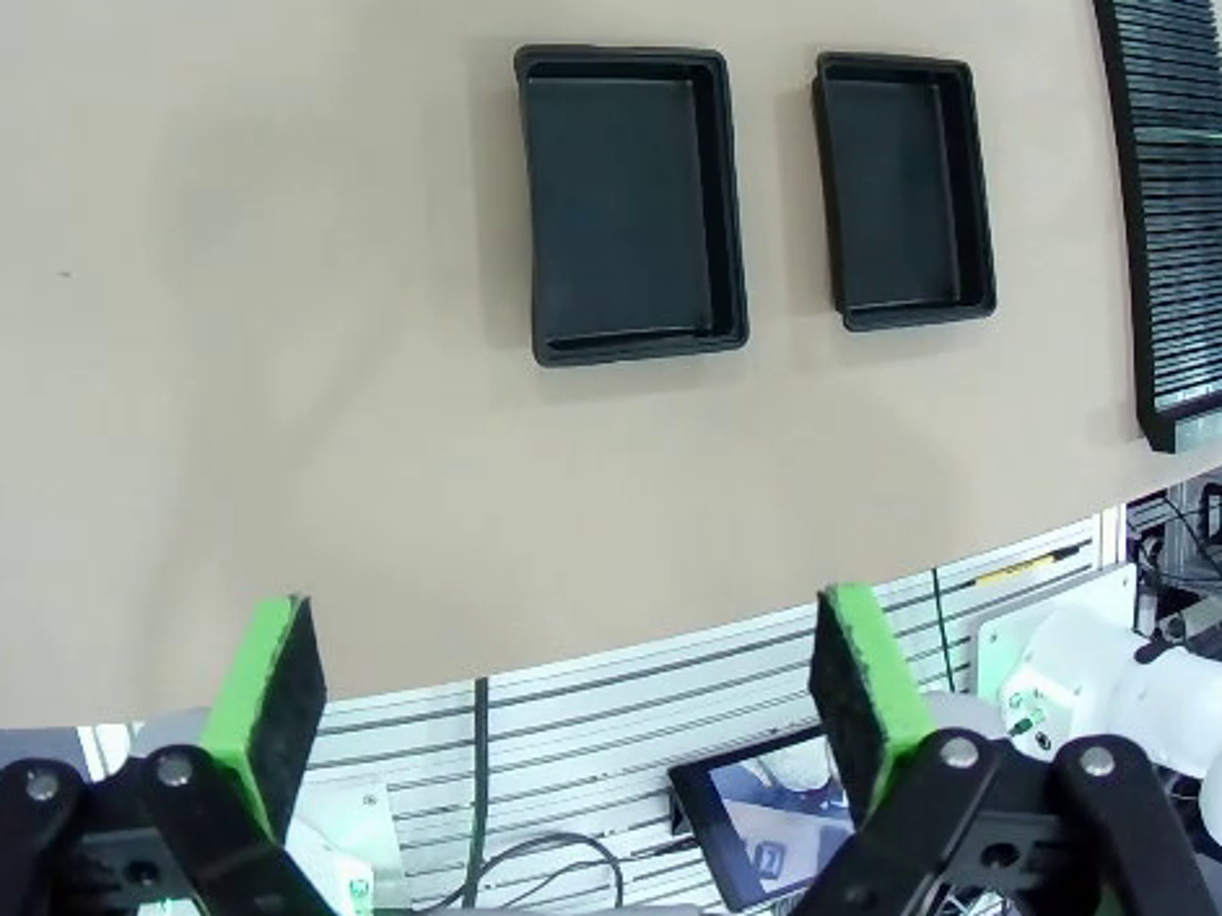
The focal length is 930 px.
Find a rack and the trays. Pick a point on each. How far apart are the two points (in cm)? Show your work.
Rack: pixel (1184, 182), depth ≈ 72.4 cm
Trays: pixel (631, 203), depth ≈ 58.8 cm
Offset in the image plane ≈ 52.9 cm
Depth offset = 72.4 − 58.8 = 13.6 cm
Distance = √(offset in the image plane² + depth offset²) = √(52.9² + 13.6²) = 54.6 cm
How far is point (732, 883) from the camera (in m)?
0.653
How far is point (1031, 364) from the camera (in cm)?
69.0
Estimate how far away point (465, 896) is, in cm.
64.4
